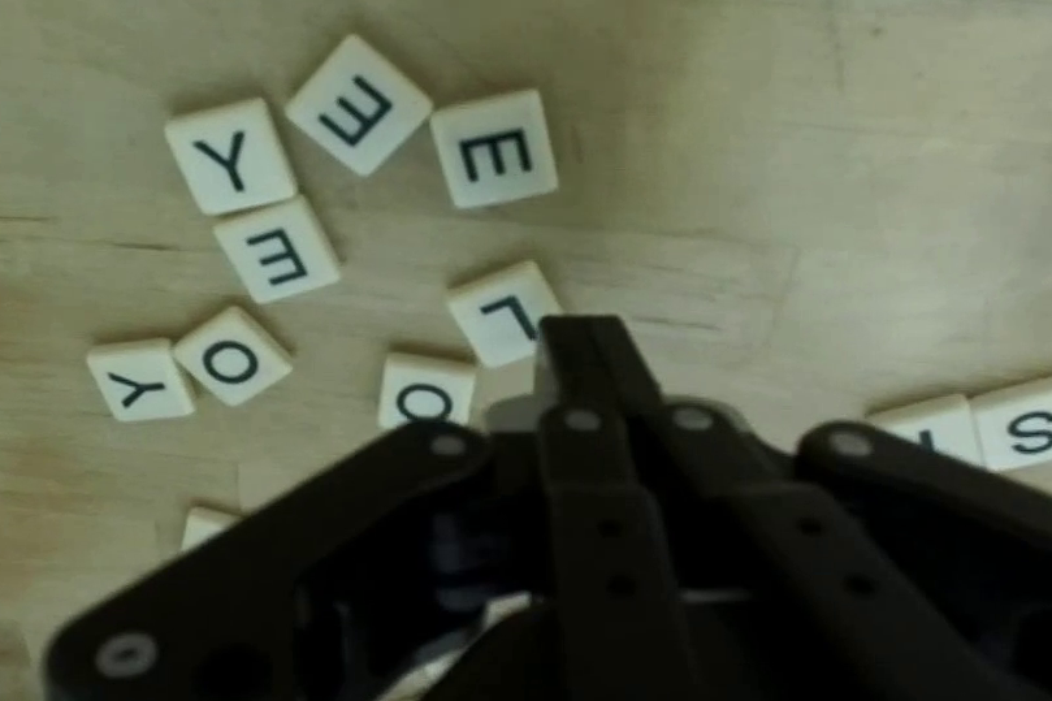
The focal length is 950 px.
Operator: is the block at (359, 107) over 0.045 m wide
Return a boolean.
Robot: false
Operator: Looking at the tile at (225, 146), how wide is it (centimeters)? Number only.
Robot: 1.9
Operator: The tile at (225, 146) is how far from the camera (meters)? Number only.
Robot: 0.167
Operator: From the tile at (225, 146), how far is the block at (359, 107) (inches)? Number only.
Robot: 1.0
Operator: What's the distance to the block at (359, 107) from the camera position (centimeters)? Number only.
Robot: 16.1
